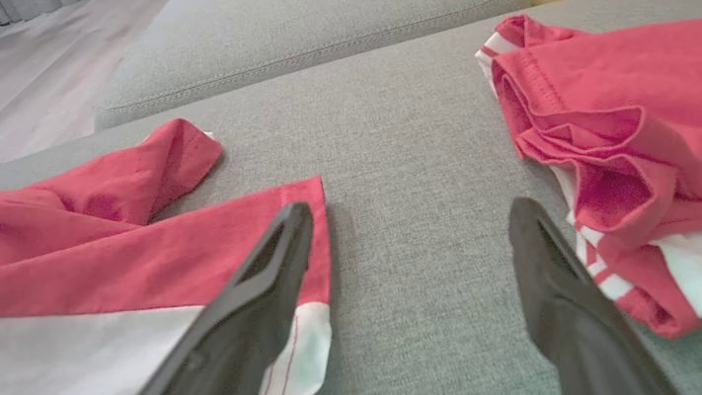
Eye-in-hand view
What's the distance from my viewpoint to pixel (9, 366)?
Looks like 15.8 cm.

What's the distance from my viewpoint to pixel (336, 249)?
Looks like 20.6 cm.

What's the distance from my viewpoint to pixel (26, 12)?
Looks like 344.2 cm.

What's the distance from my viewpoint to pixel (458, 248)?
Looks like 18.9 cm.

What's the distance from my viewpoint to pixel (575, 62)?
Looks like 20.2 cm.

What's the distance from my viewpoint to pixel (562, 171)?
Looks like 18.5 cm.

